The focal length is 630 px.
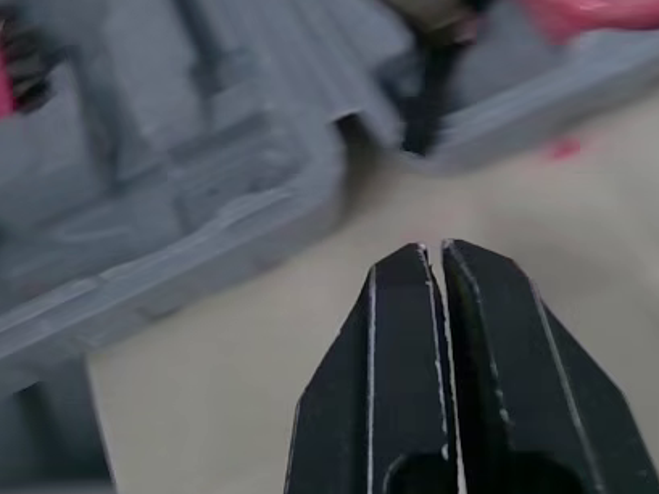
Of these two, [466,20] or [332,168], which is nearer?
[332,168]

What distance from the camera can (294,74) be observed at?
15.2 centimetres

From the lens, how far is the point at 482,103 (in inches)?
5.51

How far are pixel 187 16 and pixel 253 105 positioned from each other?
3.9 cm

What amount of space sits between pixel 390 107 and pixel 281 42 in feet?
0.121

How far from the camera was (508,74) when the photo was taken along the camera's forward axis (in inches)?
5.97

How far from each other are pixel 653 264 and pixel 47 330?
0.126 meters

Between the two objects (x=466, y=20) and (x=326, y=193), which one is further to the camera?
(x=466, y=20)

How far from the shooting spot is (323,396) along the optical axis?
66 mm

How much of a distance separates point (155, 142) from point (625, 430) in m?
0.125

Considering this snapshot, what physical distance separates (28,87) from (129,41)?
28 millimetres

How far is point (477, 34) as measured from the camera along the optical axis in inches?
6.25

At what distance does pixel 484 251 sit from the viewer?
0.274ft

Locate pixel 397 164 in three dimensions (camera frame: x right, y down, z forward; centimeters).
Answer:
(1.7, -2.0, 15.4)

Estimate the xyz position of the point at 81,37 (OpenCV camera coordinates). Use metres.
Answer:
(-0.068, -0.058, 0.178)

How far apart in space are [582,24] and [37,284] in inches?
5.45

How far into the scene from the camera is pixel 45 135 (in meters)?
0.158

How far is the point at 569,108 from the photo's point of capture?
0.457 ft

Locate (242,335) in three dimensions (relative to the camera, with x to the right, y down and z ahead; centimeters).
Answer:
(-1.9, 1.9, 14.2)

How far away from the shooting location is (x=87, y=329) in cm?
13.1

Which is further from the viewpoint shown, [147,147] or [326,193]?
[147,147]
